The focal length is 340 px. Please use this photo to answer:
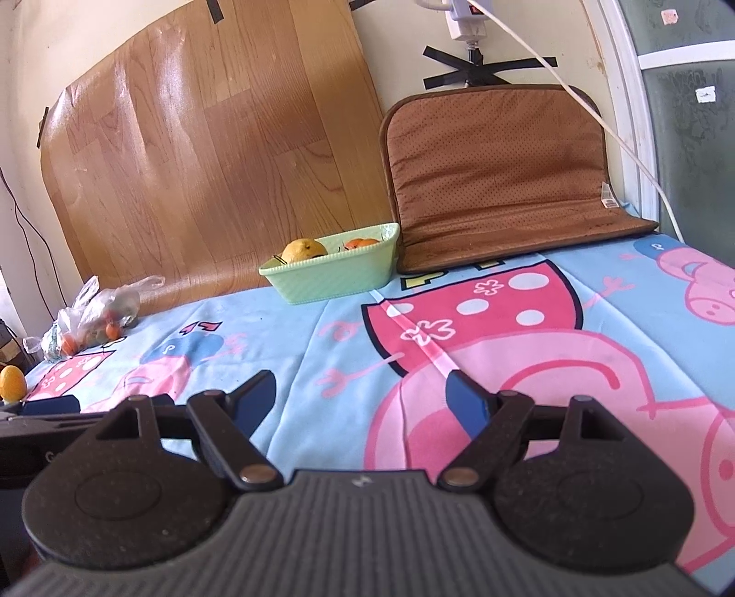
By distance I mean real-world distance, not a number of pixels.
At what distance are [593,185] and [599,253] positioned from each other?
23.0 cm

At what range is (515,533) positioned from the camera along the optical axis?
39 mm

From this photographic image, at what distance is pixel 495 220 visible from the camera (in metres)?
0.477

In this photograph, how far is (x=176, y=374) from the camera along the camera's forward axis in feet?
1.001

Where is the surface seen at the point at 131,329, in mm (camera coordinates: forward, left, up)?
(514, 404, -61)

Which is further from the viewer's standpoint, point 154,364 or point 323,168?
point 323,168

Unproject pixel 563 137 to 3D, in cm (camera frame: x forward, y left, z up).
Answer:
(42.5, -32.4, 24.7)

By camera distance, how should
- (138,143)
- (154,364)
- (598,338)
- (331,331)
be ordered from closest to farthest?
1. (598,338)
2. (331,331)
3. (154,364)
4. (138,143)

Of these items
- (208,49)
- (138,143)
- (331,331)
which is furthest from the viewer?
(138,143)

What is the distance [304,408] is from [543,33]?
62.2 centimetres

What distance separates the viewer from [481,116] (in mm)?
430

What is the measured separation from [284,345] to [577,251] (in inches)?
12.96

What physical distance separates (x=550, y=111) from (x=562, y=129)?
3.5cm

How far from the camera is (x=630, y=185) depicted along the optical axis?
431mm

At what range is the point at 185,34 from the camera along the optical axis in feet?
1.317

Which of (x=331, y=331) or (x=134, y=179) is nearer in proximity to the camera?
(x=331, y=331)

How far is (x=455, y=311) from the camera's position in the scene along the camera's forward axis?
28.6 centimetres

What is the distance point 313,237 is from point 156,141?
34.2 centimetres

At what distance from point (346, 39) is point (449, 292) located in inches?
15.21

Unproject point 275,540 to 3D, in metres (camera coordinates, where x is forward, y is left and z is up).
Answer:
(0.040, 0.012, -0.037)

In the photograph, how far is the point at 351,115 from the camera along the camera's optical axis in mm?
456

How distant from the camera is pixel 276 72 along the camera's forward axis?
424mm

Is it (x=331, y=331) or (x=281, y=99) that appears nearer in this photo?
(x=331, y=331)
